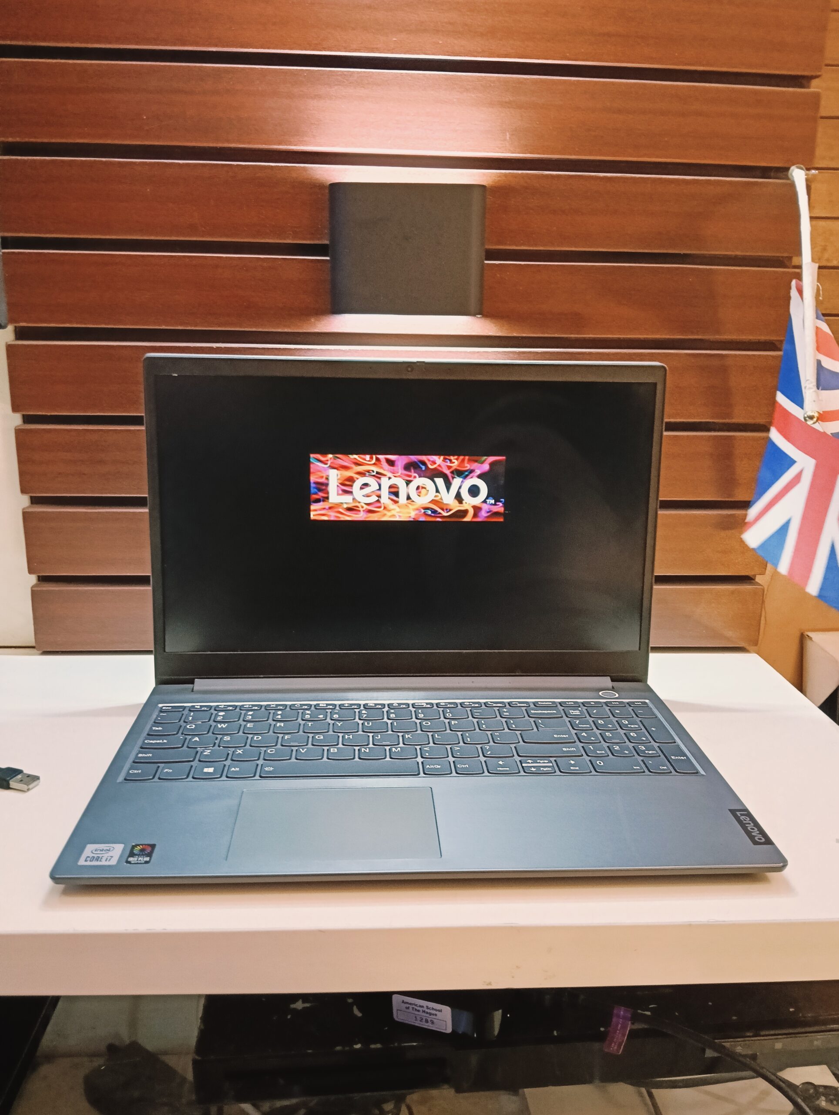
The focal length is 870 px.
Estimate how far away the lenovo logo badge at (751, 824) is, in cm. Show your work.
Opposite edges: (736, 808), (764, 845)
True size ≈ 2.5 cm
Size in pixels = sqrt((764 - 736)^2 + (845 - 808)^2) = 46 px
Depth = focal length * true size / size in pixels = 870 * 2.5 / 46 = 47.3 cm
